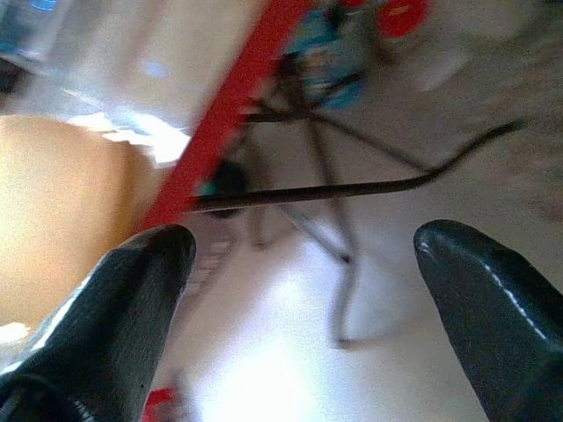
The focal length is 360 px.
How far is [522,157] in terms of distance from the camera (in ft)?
2.56

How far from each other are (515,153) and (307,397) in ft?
2.42

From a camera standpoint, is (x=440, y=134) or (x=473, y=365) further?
(x=440, y=134)

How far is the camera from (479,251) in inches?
3.00

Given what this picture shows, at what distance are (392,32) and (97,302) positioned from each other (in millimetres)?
1059

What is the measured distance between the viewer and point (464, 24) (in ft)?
2.86

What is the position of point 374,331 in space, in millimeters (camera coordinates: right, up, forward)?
(212, -280, 801)

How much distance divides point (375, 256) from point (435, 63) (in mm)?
523

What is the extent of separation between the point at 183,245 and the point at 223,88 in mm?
78

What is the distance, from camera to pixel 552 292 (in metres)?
0.06

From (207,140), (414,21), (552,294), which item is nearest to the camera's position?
(552,294)

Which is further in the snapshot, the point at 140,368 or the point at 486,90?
the point at 486,90

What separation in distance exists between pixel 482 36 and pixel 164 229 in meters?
1.02

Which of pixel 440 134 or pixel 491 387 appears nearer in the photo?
pixel 491 387

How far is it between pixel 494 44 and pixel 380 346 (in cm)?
76.7

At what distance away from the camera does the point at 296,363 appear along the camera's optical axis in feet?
2.89

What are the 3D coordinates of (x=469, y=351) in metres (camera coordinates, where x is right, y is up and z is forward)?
(0.042, -0.032, 0.078)

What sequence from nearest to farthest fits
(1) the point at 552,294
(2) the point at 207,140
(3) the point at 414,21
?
(1) the point at 552,294 < (2) the point at 207,140 < (3) the point at 414,21

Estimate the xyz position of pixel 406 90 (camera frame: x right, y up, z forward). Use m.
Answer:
(0.333, 0.315, 0.933)

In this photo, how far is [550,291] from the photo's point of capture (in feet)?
0.21

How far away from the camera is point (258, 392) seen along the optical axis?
0.93m

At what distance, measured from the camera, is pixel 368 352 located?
79.5 centimetres

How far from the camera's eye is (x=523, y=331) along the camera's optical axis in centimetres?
6.1
